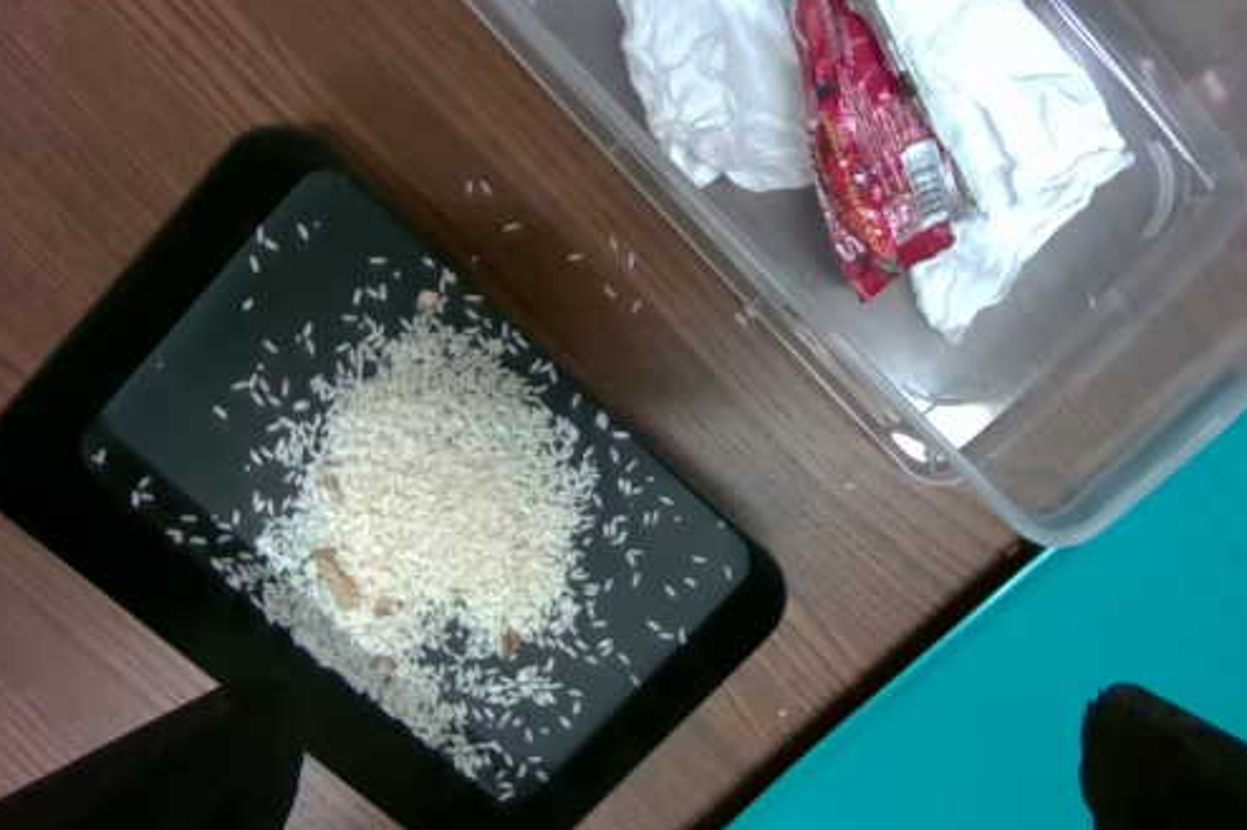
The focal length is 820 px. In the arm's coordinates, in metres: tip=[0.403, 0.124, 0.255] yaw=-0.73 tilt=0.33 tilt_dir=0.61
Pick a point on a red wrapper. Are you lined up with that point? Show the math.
Red wrapper: at (887, 195)
Going straight down, the gripper lands at: (647, 419)
Error right in the image ≈ 0.092 m
Error up in the image ≈ 0.093 m
Image right, in the arm's axes = (cos(yaw), sin(yaw)) = (cos(-0.73), sin(-0.73)) = (0.745, -0.667)
Image up, in the arm's axes = (-sin(yaw), cos(yaw)) = (0.667, 0.745)
Move = error right * image right + error up * image up = 0.092 * (0.745, -0.667) + 0.093 * (0.667, 0.745) = (0.131, 0.008) m
Target = tip + move = (0.403, 0.124) + (0.131, 0.008) = (0.534, 0.132) m
Length of the move = sqrt(0.131^2 + 0.008^2) = 0.131 m
Lined up (within 0.02 m)? 0.131 >= 0.02, so no
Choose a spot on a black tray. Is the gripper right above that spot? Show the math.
Black tray: at (107, 425)
Going straight down, the gripper lands at: (647, 419)
Error right in the image ≈ -0.226 m
Error up in the image ≈ -0.002 m
Image right, in the arm's axes = (cos(yaw), sin(yaw)) = (cos(-0.73), sin(-0.73)) = (0.745, -0.667)
Image up, in the arm's axes = (-sin(yaw), cos(yaw)) = (0.667, 0.745)
Move = error right * image right + error up * image up = -0.226 * (0.745, -0.667) + (-0.002) * (0.667, 0.745) = (-0.170, 0.149) m
Target = tip + move = (0.403, 0.124) + (-0.170, 0.149) = (0.233, 0.273) m
Length of the move = sqrt((-0.170)^2 + 0.149^2) = 0.226 m
Lined up (within 0.02 m)? 0.226 >= 0.02, so no
